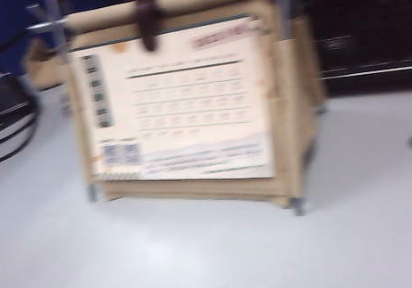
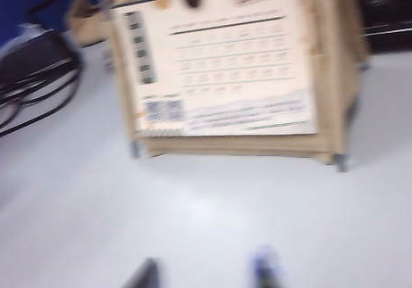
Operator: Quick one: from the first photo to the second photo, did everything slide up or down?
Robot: Up.
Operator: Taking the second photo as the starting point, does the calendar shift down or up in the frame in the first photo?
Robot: Down.
